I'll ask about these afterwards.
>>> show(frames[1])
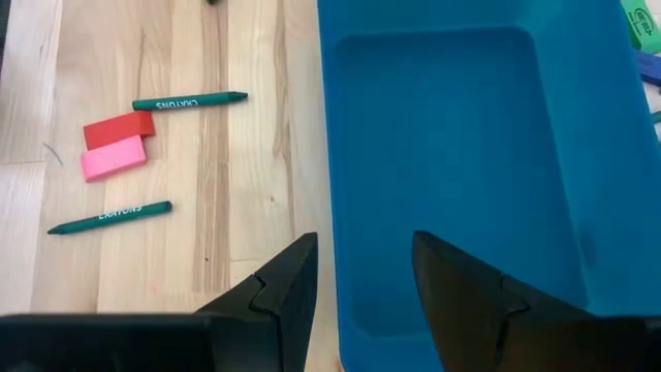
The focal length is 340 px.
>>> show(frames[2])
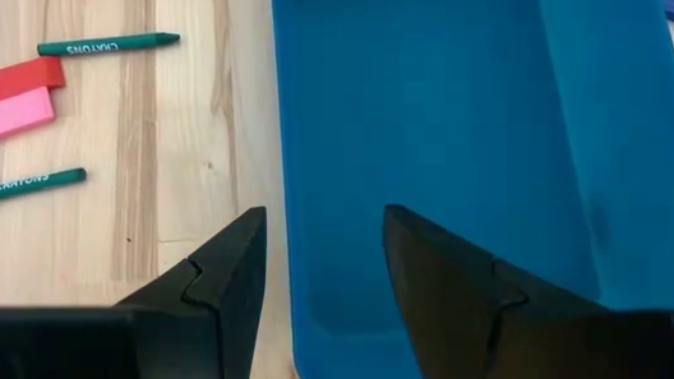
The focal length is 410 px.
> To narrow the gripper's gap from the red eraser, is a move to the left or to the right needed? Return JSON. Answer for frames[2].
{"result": "left"}
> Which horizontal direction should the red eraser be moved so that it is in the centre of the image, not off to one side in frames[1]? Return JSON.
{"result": "right"}
